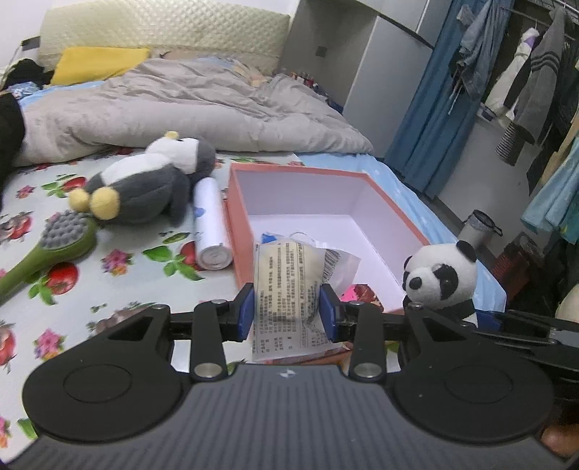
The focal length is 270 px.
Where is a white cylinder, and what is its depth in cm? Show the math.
Location: (211, 224)
Edge pixels: (193, 227), (224, 221)
Size in pixels = sqrt((224 - 193)^2 + (227 - 221)^2) = 32 px
Physical size ≈ 5.4 cm
Distance = focal length * physical size / size in pixels = 270 * 5.4 / 32 = 45.6 cm
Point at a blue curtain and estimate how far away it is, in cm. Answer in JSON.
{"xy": [430, 108], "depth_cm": 200.8}
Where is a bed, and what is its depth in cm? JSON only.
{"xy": [119, 274], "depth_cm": 36.9}
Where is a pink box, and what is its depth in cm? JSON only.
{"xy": [238, 224], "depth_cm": 40.8}
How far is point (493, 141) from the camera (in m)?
1.67
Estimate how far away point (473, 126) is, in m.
1.80
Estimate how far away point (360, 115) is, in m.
2.01
